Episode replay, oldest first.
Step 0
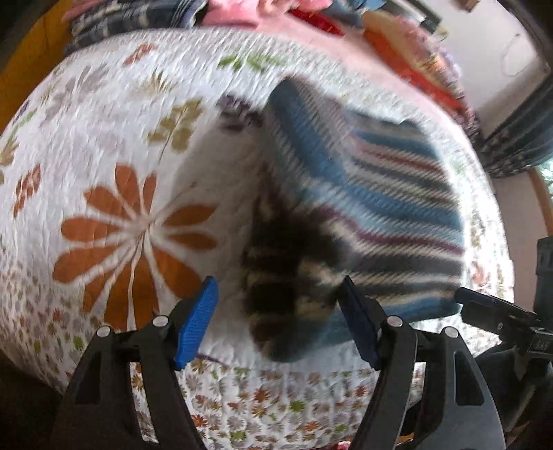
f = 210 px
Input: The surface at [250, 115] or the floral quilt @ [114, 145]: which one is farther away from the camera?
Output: surface at [250, 115]
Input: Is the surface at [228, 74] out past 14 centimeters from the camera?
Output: Yep
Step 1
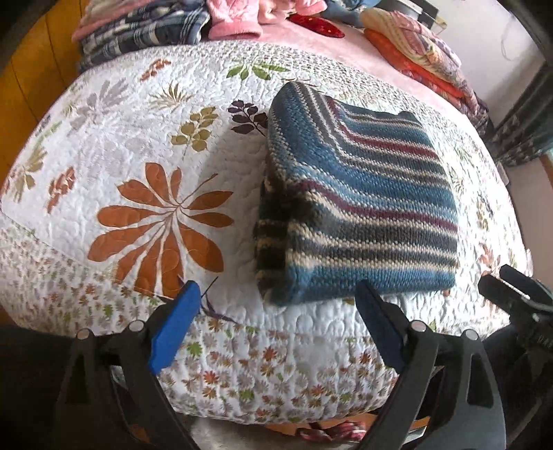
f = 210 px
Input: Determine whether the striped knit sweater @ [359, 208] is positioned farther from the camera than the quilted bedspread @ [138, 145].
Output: Nope
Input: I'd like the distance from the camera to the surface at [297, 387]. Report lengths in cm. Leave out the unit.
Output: 15.6
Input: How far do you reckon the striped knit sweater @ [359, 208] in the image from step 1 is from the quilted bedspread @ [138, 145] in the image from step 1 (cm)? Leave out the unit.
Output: 28.4
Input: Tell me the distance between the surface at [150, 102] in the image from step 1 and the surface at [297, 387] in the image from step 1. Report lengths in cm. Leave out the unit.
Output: 44.5
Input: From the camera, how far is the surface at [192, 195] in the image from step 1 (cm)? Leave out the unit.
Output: 21.8
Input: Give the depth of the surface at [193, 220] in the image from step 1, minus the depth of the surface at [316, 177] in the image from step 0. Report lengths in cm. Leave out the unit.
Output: 9.1
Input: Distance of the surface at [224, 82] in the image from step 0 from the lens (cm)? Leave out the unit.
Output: 25.9
